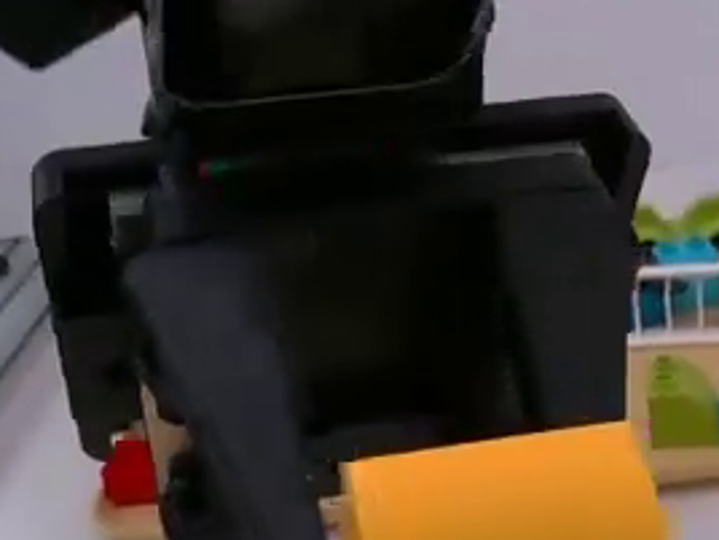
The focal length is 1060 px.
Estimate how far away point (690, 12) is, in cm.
75.1
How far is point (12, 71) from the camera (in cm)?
85.1
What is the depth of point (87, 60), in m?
0.842
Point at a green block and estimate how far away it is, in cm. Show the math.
Position in the image: (682, 401)
Edge pixels: (685, 358), (685, 447)
Size in pixels = 447 - 358 = 89 px
Physical size ≈ 4.2 cm
Distance from the camera = focal length · physical size / size in pixels = 1060 · 4.2 / 89 = 50.0 cm
